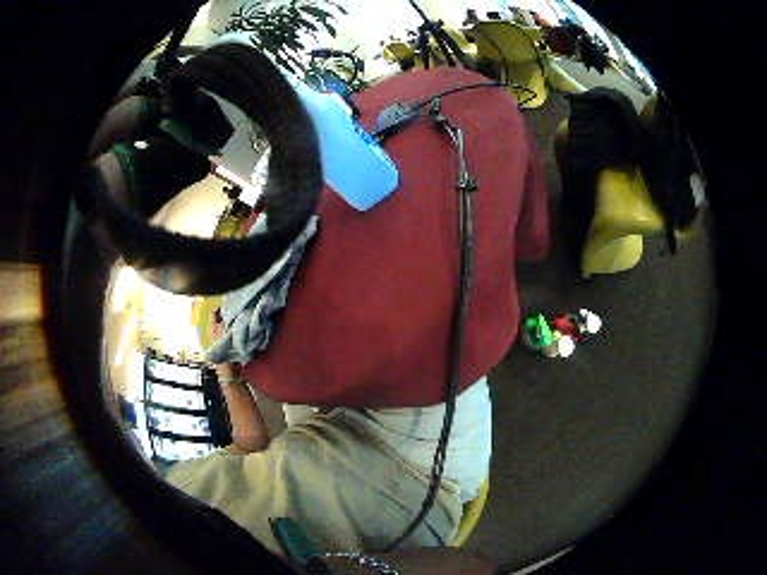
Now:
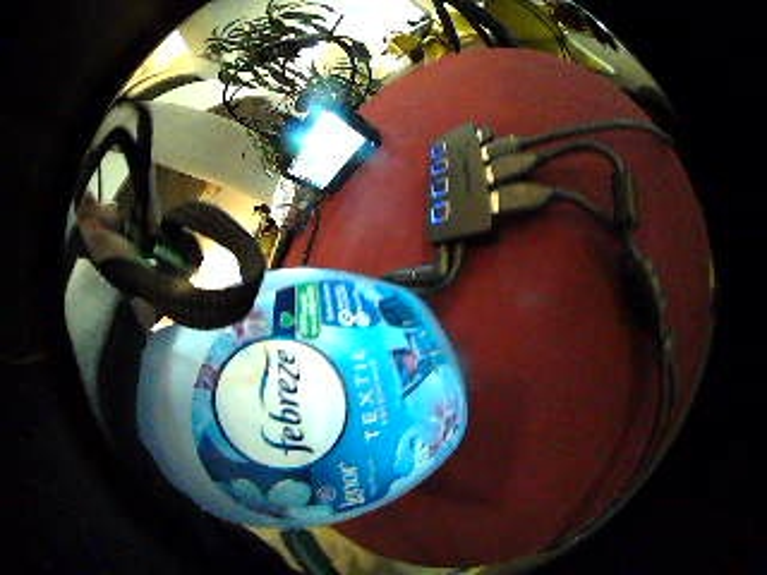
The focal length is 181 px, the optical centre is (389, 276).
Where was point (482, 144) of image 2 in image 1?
[399, 103]
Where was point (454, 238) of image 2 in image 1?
[381, 127]
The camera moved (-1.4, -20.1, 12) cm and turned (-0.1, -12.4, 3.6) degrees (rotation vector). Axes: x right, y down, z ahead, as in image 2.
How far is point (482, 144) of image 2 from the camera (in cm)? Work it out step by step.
Match in image 1: (399, 103)
Lens distortion: too large to triangulate
Depth by eye ≈ 9.0 cm
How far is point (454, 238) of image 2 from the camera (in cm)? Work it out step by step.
Match in image 1: (381, 127)
Lens distortion: too large to triangulate
Depth by eye ≈ 9.6 cm
